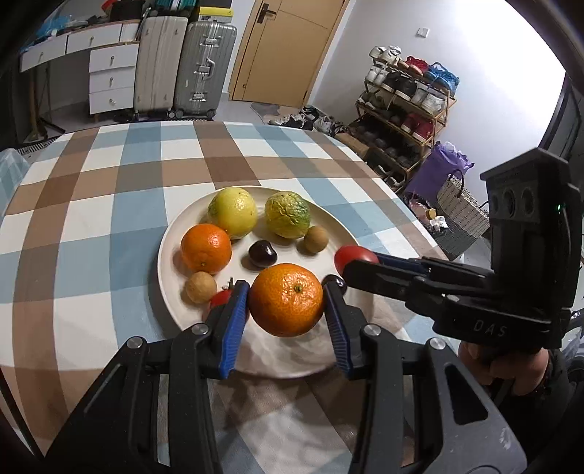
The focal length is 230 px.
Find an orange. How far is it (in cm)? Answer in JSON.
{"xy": [284, 298], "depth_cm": 10.2}
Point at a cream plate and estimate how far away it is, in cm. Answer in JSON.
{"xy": [264, 354], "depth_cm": 15.2}
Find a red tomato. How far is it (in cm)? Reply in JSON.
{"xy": [345, 254], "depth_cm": 14.9}
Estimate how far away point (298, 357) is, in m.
0.155
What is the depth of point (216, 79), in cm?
131.4
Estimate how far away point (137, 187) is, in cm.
23.0
